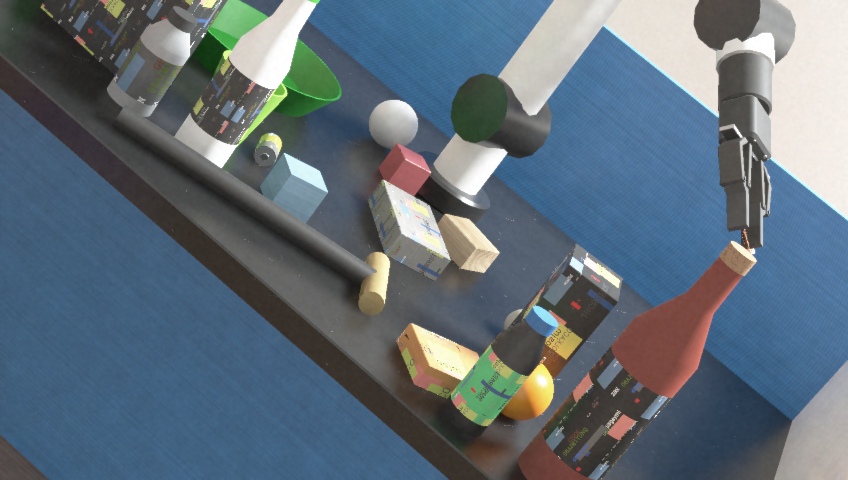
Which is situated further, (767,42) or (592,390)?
(767,42)

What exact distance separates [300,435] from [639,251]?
2.108ft

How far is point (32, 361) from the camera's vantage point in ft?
8.484

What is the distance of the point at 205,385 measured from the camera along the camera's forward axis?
248.7cm

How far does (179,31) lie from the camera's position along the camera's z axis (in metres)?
1.568

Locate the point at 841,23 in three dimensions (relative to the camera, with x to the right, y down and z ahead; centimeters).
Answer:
(158.7, -82.3, 568.7)

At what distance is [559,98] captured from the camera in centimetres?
222.8

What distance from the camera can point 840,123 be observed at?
5.513 m

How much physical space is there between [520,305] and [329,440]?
2.224 feet

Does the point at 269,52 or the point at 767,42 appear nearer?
the point at 269,52

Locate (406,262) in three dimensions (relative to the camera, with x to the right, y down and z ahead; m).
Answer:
(-0.020, 0.026, 1.721)

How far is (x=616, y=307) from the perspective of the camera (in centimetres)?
210.8

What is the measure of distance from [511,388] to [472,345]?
0.219 metres

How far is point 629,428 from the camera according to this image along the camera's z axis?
4.659 ft

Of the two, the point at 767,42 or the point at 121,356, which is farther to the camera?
the point at 121,356

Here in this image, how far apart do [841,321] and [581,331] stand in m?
0.734

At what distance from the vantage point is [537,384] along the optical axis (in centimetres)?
151.7
